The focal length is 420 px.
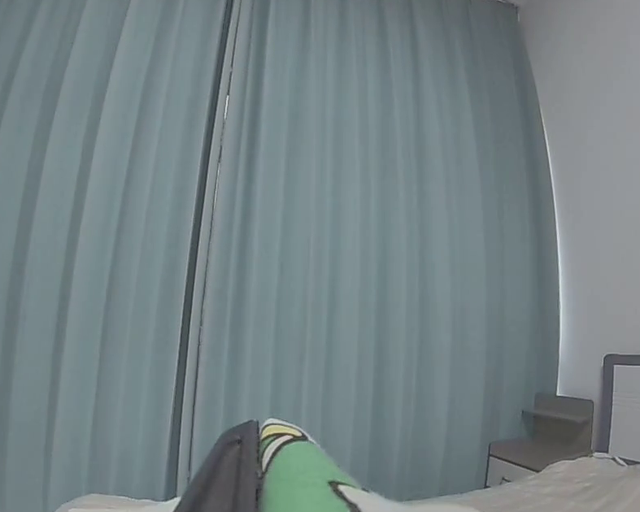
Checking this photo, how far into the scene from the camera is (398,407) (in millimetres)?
1628

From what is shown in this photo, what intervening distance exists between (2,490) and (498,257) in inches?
87.70

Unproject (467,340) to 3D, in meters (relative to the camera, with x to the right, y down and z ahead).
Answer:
(0.632, 0.367, 1.782)

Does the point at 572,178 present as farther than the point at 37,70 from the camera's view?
Yes

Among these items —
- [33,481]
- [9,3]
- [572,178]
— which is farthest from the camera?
[572,178]

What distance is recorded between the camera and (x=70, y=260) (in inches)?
51.54

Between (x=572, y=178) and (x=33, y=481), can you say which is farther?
(x=572, y=178)

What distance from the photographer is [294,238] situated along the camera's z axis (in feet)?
5.194

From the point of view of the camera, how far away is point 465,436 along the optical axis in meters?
1.731

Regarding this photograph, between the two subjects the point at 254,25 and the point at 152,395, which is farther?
the point at 254,25

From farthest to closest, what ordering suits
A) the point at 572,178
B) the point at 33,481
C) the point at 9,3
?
the point at 572,178 → the point at 9,3 → the point at 33,481

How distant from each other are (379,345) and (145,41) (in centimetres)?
155.1

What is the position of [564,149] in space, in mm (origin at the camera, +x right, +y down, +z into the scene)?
(1293, -522, 2027)

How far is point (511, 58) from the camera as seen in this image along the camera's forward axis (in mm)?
2205

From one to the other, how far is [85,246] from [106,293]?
0.184 meters

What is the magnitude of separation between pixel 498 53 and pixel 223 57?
1577 millimetres

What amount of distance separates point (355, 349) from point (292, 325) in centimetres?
26.6

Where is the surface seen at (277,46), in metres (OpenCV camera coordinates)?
(-0.169, -0.911, 1.692)

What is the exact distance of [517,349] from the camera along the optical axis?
1.915 m

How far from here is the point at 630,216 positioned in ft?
5.407

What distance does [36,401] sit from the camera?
3.971ft

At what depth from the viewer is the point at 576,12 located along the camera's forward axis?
1878 mm

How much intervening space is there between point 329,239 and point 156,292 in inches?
26.57
